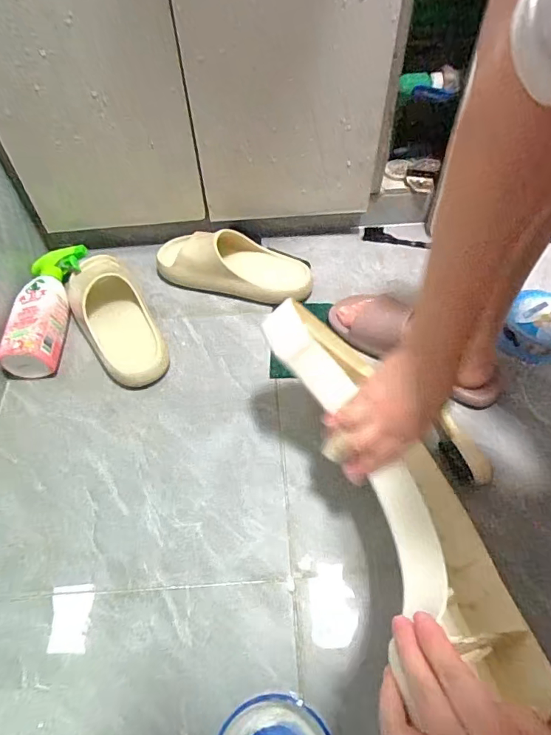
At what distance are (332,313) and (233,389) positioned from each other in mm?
197

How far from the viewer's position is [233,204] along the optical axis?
2.517ft

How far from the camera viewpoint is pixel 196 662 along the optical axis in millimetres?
478

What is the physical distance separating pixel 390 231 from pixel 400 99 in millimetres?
212

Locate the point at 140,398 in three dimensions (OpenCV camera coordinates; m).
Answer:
(-0.195, 0.045, 0.650)

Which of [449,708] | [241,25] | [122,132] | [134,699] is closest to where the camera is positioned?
[449,708]

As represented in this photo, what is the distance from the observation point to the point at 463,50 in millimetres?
810

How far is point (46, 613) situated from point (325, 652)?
1.010 feet

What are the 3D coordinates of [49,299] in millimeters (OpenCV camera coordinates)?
(-340, -103, 679)

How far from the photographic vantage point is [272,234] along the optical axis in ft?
2.749

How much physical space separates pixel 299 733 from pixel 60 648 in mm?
263

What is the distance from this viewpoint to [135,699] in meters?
0.459

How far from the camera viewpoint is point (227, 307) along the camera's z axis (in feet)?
2.465

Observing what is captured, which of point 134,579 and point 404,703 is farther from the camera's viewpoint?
point 134,579

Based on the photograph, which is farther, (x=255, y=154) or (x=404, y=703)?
(x=255, y=154)

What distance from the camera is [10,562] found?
1.718ft

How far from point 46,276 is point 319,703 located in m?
0.668

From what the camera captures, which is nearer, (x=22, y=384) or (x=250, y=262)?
(x=22, y=384)

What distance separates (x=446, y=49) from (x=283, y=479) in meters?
0.807

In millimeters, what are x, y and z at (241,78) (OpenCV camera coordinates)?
(-47, -396, 618)

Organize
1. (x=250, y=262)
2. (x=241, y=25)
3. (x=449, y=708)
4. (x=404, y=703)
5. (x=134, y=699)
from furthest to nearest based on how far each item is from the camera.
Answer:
(x=250, y=262), (x=241, y=25), (x=134, y=699), (x=404, y=703), (x=449, y=708)

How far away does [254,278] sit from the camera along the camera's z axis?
0.733 meters

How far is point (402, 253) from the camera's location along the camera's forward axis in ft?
2.697
